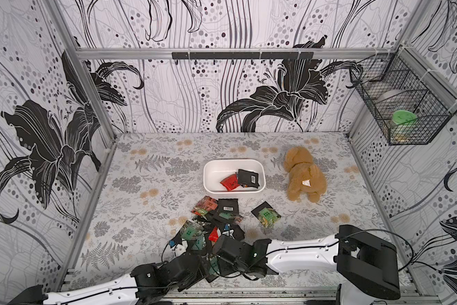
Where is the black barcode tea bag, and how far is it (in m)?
(228, 208), 0.951 m
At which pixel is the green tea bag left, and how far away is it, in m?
(191, 231), 0.917 m
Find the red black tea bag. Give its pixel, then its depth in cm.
(206, 204), 96.8 cm
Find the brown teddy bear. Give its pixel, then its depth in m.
(304, 176), 0.919 m
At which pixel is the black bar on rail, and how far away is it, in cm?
(291, 56), 93.2 cm
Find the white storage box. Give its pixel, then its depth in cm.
(214, 171), 107.3 cm
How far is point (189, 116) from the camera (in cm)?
120.3
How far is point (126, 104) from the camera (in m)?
1.131
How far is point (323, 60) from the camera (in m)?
0.990
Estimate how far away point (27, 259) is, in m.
0.742
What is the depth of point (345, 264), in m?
0.445
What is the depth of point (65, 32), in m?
0.857
